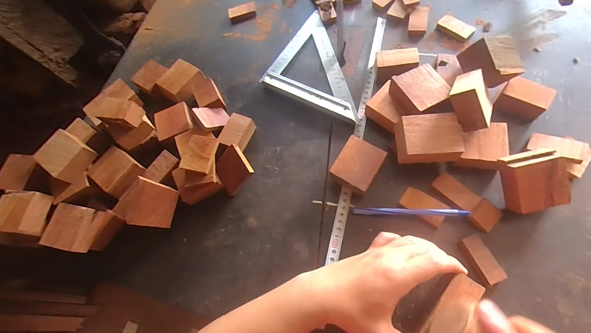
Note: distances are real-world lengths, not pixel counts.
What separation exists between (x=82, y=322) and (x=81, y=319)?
2.0cm

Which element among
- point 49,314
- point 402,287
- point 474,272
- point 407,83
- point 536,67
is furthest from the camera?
point 49,314

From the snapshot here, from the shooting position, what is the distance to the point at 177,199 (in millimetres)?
396

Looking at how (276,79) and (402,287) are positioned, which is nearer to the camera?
(402,287)

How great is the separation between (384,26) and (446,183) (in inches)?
11.60

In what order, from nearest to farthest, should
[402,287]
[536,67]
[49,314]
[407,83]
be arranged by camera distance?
[402,287]
[407,83]
[536,67]
[49,314]

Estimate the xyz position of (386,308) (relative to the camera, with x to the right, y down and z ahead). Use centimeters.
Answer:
(8.8, 13.7, 26.4)

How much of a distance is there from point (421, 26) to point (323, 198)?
337 mm

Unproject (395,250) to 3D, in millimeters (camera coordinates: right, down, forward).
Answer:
(107, 90, 293)

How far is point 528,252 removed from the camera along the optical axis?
0.32m

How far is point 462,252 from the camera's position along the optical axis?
0.33 meters

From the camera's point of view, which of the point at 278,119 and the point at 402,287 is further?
the point at 278,119

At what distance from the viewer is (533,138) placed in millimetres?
358

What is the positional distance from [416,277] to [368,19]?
43.9 cm

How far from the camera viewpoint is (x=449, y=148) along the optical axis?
12.88 inches

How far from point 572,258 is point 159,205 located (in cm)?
51.0

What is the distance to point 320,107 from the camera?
16.88 inches

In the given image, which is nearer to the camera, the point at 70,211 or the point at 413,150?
the point at 413,150

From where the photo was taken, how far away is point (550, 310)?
0.29 meters

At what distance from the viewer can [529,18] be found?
43.8 centimetres

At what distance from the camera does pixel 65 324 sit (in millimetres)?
1237

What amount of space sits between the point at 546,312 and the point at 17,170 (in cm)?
71.3

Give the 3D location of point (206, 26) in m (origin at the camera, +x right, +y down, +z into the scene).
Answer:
(-0.181, -0.286, 0.558)
